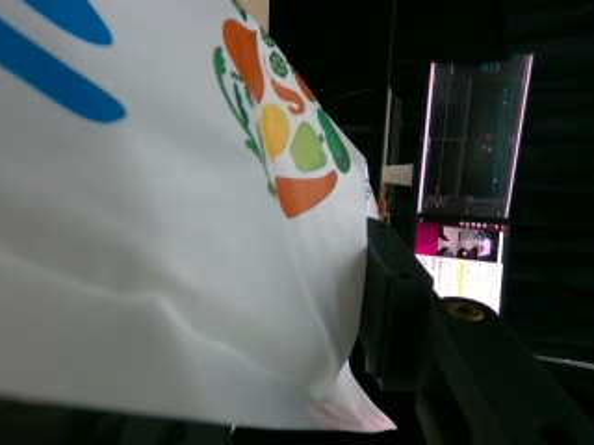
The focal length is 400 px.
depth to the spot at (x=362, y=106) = 67 in.
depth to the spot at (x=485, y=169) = 64 in.
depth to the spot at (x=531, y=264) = 84 in.
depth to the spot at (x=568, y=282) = 83 in.
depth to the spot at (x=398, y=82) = 67 in.
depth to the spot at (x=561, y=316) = 84 in.
